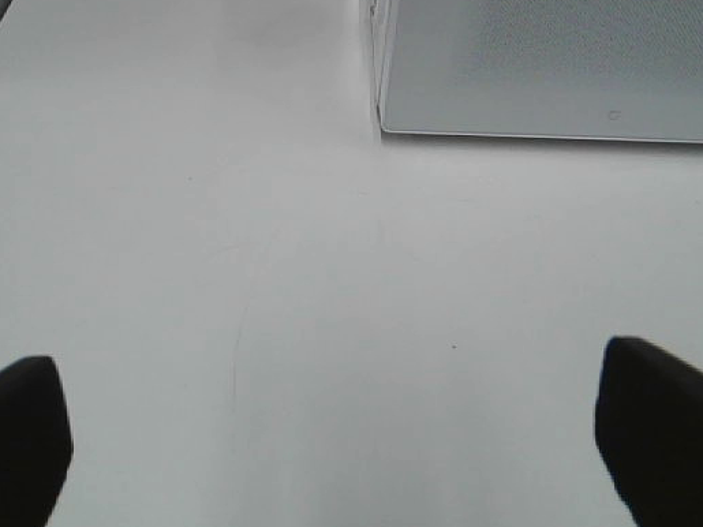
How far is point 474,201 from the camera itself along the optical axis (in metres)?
0.507

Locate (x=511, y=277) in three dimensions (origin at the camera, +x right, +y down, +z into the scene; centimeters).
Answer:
(10.9, 1.0, 46.5)

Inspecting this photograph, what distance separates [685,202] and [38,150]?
1.610ft

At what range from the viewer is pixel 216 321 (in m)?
0.423

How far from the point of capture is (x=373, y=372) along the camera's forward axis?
41.1 cm

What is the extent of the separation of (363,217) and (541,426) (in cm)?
18.7

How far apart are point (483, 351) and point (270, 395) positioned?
0.136 m

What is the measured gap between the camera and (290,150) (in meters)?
0.526

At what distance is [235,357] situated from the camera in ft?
1.342

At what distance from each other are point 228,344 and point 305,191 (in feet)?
0.463

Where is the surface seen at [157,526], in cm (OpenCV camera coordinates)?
(-9.9, 13.4, 34.5)

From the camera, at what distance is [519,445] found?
39.0 cm

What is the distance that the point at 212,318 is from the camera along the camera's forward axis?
0.425 metres

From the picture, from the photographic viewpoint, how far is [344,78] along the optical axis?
590mm

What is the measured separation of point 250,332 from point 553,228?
23.4 cm

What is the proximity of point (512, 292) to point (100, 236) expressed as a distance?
28.3 cm

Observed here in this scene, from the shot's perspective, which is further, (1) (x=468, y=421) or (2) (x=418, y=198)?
(2) (x=418, y=198)

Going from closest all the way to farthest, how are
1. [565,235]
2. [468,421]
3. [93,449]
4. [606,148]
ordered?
1. [93,449]
2. [468,421]
3. [565,235]
4. [606,148]

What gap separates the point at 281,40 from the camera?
0.617m

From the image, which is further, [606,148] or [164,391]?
[606,148]

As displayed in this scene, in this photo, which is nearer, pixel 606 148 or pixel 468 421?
pixel 468 421

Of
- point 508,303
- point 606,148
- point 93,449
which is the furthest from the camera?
point 606,148

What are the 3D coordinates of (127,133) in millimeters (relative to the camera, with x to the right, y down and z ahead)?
(-175, -102, 524)
